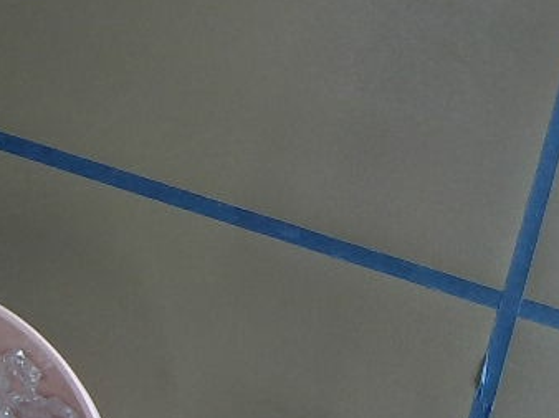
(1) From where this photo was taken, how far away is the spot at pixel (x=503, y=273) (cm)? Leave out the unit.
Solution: 39.7
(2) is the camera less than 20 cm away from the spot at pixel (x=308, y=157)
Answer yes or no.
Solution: no
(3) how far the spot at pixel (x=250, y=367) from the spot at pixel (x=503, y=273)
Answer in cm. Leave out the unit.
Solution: 14.1
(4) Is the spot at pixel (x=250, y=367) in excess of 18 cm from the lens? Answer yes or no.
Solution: yes
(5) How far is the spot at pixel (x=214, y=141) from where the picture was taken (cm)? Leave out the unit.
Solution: 42.0
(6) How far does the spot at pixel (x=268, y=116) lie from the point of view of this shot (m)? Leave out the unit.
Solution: 0.423
